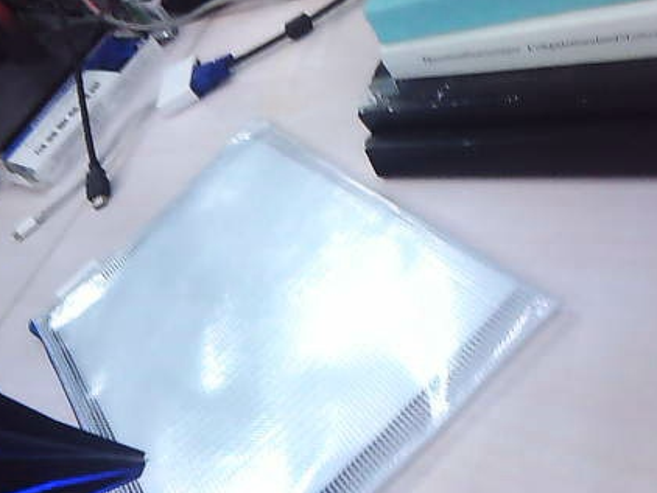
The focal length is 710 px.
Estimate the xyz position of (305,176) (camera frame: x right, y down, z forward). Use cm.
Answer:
(-1.6, -4.9, 50.3)

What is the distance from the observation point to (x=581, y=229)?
35.5 cm

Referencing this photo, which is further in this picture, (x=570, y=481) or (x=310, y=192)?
(x=310, y=192)

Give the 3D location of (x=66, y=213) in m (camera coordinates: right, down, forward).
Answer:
(-0.243, -0.030, 0.663)

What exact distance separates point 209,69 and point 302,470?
42.5cm

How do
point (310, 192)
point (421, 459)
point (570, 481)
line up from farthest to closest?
point (310, 192)
point (421, 459)
point (570, 481)

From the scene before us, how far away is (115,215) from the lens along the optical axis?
2.005ft

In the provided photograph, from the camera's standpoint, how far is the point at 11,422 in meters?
0.26

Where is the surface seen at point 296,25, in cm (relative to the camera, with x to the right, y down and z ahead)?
(-2.8, -19.1, 62.9)

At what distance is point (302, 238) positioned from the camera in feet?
1.51

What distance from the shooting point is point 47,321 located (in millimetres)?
558

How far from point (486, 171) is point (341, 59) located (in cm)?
21.6

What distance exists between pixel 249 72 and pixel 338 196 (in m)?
0.23

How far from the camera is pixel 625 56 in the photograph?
0.34m

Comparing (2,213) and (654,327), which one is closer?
(654,327)

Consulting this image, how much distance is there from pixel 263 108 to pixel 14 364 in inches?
11.15

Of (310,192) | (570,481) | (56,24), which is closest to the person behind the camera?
(570,481)

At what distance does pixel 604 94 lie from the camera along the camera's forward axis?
34.3cm

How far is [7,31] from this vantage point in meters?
0.94

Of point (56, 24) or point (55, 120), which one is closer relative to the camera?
point (55, 120)

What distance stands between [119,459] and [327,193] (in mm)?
248

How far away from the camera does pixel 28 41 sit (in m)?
0.95

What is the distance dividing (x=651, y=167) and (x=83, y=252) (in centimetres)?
44.5
